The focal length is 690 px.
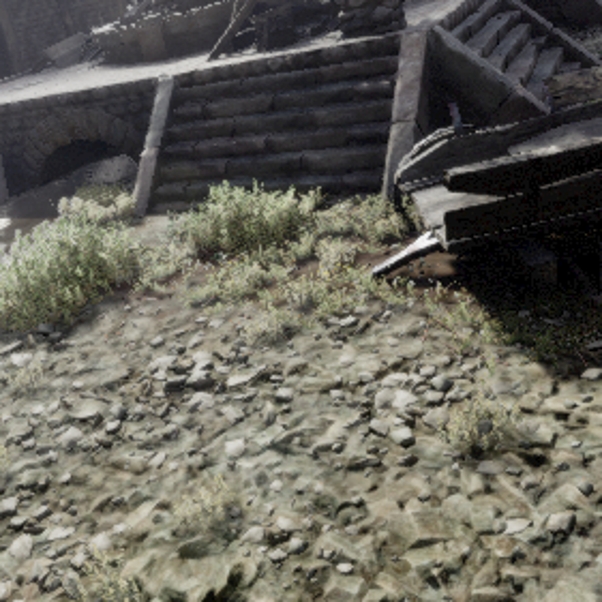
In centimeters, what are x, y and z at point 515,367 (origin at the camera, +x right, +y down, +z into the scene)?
(139, 44, 501)

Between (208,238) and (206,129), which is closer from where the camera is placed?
(208,238)

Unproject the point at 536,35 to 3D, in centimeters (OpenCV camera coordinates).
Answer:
(360, -424, 1159)

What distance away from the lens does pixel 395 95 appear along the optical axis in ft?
27.7

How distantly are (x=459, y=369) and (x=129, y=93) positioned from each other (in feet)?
25.0

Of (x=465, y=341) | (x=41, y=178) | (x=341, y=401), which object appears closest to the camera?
(x=341, y=401)

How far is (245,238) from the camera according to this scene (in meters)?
7.75

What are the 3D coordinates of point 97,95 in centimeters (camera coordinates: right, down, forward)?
(-336, -339, 1073)

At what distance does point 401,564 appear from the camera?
3643mm

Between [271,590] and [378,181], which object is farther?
[378,181]

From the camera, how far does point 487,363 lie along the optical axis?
16.0 feet

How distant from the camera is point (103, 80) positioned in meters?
12.2

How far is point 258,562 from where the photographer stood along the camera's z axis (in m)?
3.72

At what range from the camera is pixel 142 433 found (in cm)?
490

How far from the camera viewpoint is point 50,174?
40.4 feet

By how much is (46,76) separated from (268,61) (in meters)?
8.89

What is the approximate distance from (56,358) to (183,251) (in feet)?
7.22

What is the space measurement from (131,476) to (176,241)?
166 inches

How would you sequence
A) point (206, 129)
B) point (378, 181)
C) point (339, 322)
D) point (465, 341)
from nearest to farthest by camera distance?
point (465, 341) < point (339, 322) < point (378, 181) < point (206, 129)

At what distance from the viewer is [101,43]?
14.1 meters

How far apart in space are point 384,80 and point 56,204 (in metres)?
5.62

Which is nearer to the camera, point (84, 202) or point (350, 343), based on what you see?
point (350, 343)

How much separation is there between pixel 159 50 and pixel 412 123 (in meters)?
7.00
